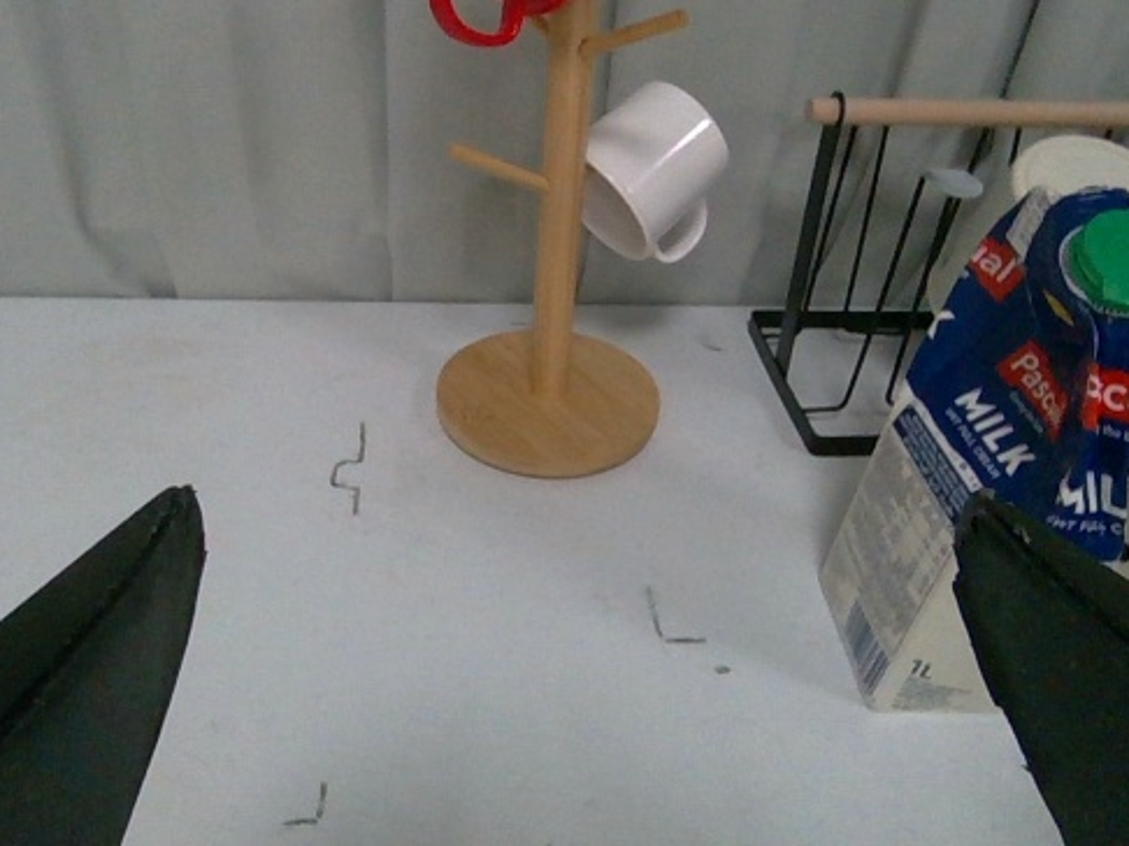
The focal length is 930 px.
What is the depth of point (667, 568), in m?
0.437
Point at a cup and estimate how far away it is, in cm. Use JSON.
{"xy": [658, 149], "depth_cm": 46.0}
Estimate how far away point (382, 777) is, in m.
0.347
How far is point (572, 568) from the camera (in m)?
0.435
